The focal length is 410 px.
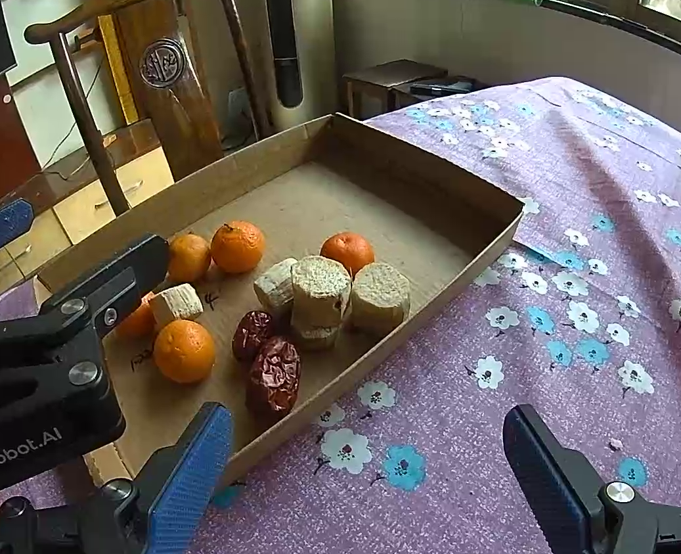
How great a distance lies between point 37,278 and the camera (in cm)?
23.8

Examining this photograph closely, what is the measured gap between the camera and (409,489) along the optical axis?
0.565ft

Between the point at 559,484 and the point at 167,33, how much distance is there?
2.854ft

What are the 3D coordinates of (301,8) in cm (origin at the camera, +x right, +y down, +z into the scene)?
(-19.5, -120.8, 151.8)

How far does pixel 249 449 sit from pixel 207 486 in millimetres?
73

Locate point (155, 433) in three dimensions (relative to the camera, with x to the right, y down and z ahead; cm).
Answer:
(-10.5, 8.5, 19.7)

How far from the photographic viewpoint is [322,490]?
175 mm

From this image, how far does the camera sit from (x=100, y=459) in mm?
159

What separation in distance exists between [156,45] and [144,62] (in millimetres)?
43

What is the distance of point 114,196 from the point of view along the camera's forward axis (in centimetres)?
69.8

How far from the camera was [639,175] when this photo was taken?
1.183 feet

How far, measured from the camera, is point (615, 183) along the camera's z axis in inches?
12.36

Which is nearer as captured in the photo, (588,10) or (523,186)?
(523,186)

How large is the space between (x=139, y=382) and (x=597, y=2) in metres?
1.59

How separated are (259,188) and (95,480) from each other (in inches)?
10.52

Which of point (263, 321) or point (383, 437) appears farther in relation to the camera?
point (263, 321)

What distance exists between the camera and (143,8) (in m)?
0.58

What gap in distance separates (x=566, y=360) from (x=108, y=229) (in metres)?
0.33

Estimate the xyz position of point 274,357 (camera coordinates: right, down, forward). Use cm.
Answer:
(-3.4, 4.1, 20.1)

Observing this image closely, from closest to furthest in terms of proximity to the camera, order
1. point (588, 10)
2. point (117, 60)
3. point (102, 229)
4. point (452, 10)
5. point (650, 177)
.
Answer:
point (102, 229)
point (650, 177)
point (588, 10)
point (452, 10)
point (117, 60)

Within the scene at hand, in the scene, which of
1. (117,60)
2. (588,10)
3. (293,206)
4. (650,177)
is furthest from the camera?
(117,60)

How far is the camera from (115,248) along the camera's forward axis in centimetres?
27.9

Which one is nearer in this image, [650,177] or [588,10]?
[650,177]
